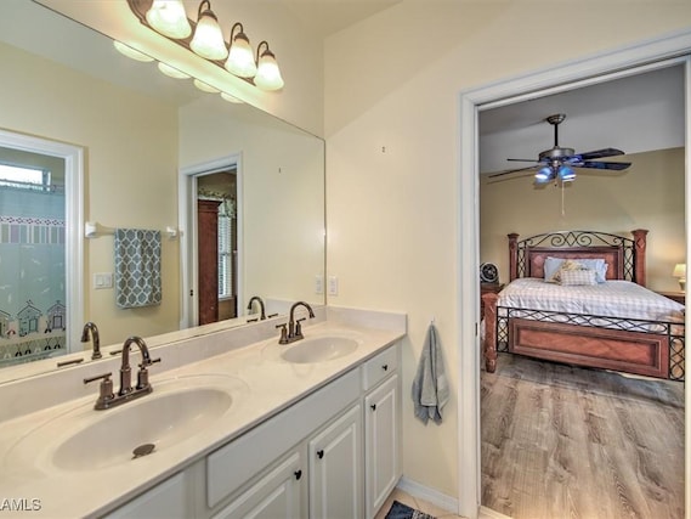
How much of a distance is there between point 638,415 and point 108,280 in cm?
384

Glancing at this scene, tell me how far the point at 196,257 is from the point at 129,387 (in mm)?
633

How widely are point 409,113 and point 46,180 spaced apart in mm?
1629

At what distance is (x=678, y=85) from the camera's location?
2436 mm

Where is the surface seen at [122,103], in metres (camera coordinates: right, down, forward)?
(-0.87, -0.61, 1.23)

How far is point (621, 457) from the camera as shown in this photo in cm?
212

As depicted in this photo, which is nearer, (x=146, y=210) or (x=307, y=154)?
(x=146, y=210)

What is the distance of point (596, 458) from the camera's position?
83.1 inches

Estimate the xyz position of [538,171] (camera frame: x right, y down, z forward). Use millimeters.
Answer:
(2327, -1055, 3813)

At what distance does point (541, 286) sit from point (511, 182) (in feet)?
7.35

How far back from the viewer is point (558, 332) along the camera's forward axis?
3.47m

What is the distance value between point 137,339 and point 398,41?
1963 millimetres

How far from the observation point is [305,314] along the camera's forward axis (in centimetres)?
201

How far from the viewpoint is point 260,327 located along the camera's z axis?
172cm

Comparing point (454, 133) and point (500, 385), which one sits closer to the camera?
point (454, 133)

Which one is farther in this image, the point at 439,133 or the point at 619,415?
the point at 619,415

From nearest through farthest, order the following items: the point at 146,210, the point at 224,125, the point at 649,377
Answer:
the point at 146,210 < the point at 224,125 < the point at 649,377

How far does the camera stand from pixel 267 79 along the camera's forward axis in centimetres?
159

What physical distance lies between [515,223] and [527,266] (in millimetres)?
795

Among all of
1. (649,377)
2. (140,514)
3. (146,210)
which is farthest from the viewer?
(649,377)

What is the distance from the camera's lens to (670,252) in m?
4.49

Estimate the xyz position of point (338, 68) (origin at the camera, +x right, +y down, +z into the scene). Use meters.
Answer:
(-0.05, -1.23, 2.04)

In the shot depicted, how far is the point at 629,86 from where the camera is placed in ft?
7.97
